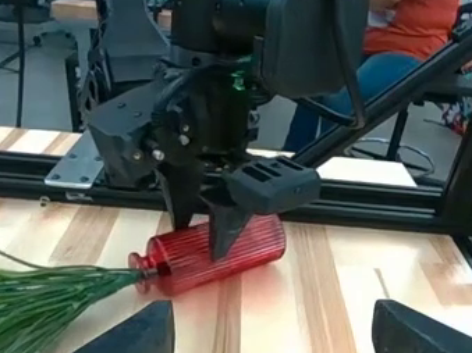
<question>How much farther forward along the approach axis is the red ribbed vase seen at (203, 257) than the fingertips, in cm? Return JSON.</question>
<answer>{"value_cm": 24.9}</answer>
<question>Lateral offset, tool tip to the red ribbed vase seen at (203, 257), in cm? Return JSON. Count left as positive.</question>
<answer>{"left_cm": 3.5}</answer>
